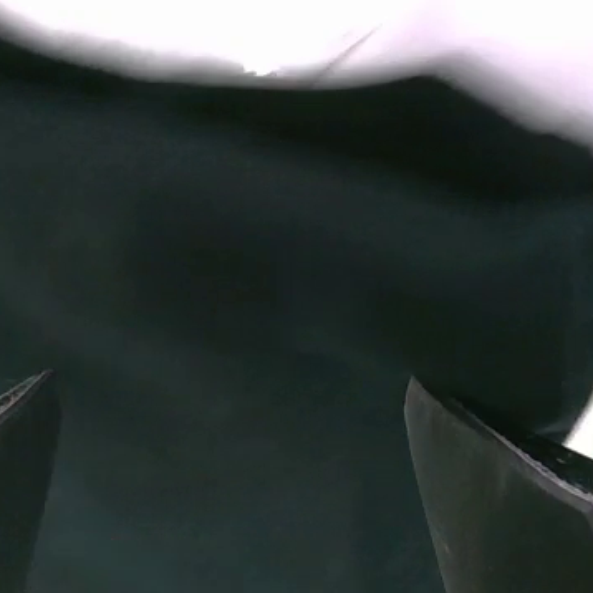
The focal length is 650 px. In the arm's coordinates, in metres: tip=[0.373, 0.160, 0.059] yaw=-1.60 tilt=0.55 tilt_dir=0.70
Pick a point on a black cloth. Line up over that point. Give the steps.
Black cloth: pixel (234, 267)
Going straight down, the gripper lands at: (269, 341)
Offset right in the picture ≈ -0.011 m
Offset up in the picture ≈ 0.020 m
Picture right, in the arm's axes = (cos(yaw), sin(yaw)) = (cos(-1.60), sin(-1.60)) = (-0.029, -1.000)
Picture up, in the arm's axes = (-sin(yaw), cos(yaw)) = (1.000, -0.029)
Move = offset right × picture right + offset up × picture up = -0.011 × (-0.029, -1.000) + 0.020 × (1.000, -0.029) = (0.020, 0.010) m
New position = tip + move = (0.373, 0.160) + (0.020, 0.010) = (0.393, 0.170) m
Distance to move = √(0.020² + 0.010²) = 0.022 m
Lined up to begin with (within 0.02 m)? 0.022 ≥ 0.02, so no
